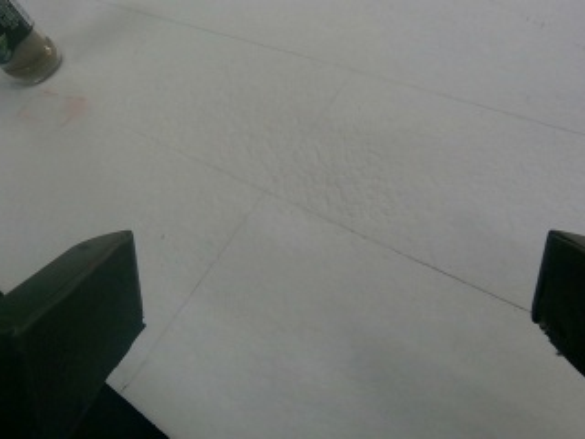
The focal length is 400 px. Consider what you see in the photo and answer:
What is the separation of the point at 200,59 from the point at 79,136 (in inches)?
3.53

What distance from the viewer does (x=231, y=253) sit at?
0.19 m

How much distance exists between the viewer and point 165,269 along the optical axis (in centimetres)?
19.0

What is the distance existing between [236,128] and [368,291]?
0.12 m

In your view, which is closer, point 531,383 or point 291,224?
point 531,383

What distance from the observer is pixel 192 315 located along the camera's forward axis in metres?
0.18

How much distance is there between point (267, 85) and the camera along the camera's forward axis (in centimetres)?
23.7

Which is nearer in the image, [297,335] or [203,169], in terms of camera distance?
[297,335]

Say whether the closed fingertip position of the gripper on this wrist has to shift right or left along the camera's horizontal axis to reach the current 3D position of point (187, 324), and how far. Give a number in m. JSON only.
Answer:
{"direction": "left", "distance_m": 0.057}

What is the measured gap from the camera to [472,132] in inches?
7.71

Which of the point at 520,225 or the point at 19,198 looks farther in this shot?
the point at 19,198

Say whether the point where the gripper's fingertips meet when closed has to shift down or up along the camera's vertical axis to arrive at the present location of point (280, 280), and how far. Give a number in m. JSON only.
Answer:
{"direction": "down", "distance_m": 0.021}

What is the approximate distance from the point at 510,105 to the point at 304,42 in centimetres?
12.6

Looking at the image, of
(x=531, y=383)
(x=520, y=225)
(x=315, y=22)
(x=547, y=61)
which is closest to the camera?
(x=531, y=383)

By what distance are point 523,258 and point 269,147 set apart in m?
0.13

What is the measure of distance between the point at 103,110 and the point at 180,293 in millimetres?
142

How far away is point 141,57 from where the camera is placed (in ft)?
0.89

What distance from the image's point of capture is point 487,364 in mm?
147

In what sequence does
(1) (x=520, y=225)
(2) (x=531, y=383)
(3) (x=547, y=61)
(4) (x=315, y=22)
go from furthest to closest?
(4) (x=315, y=22) > (3) (x=547, y=61) > (1) (x=520, y=225) > (2) (x=531, y=383)

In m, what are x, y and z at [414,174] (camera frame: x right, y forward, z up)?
(0.059, 0.190, 0.022)

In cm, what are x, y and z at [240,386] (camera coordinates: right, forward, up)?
(-2.1, 15.9, -6.7)

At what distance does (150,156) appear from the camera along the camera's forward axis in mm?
227

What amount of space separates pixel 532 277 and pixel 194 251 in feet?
0.49

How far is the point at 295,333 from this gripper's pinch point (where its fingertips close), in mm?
67

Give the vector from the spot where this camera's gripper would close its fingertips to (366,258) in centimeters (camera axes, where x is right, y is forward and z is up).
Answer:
(2.2, 6.3, -1.1)

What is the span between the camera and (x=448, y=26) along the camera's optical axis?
23.4 centimetres

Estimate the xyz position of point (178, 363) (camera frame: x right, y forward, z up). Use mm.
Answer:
(-48, 168, -61)
